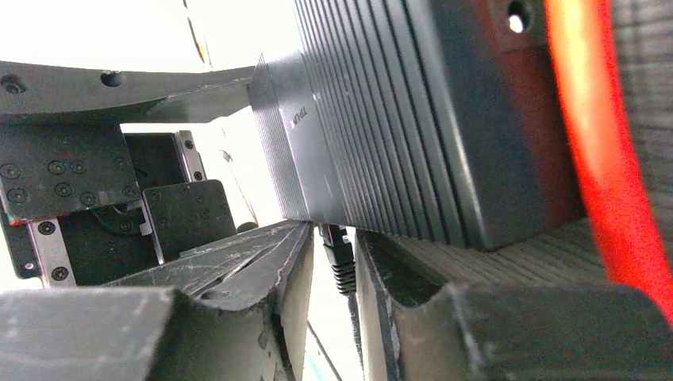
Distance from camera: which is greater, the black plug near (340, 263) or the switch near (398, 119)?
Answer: The black plug.
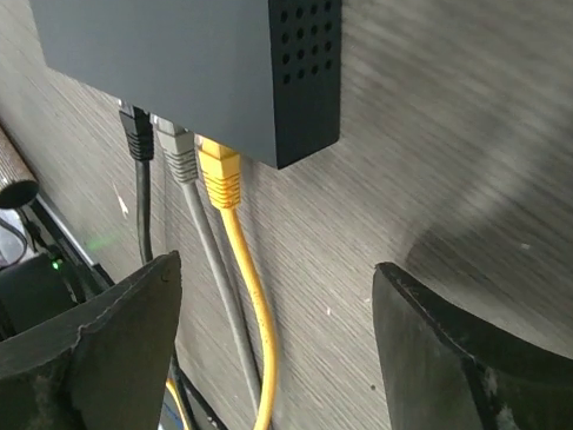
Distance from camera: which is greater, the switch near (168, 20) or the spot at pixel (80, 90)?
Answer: The spot at pixel (80, 90).
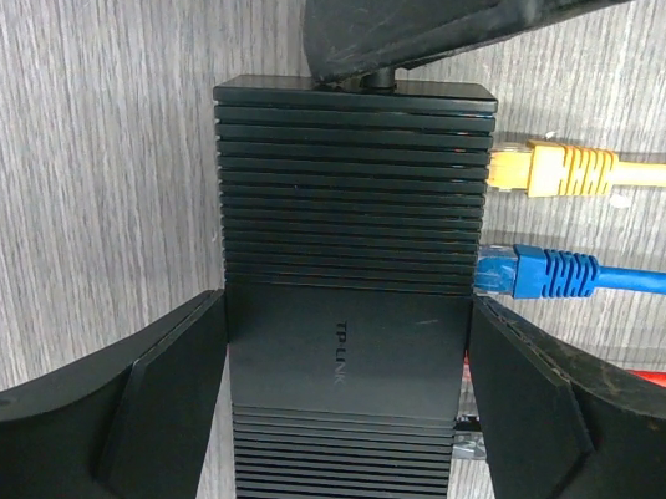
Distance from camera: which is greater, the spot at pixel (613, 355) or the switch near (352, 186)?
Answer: The spot at pixel (613, 355).
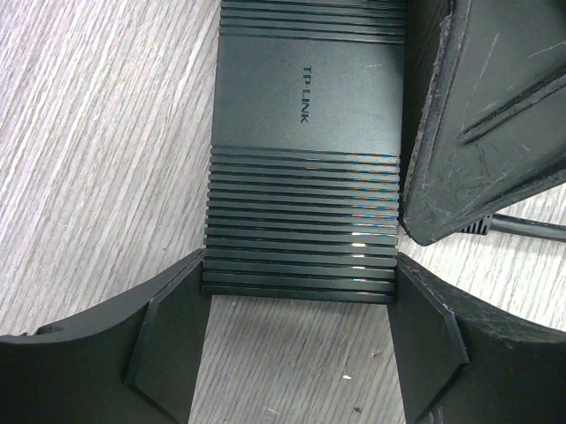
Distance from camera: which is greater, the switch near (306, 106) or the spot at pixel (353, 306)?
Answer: The spot at pixel (353, 306).
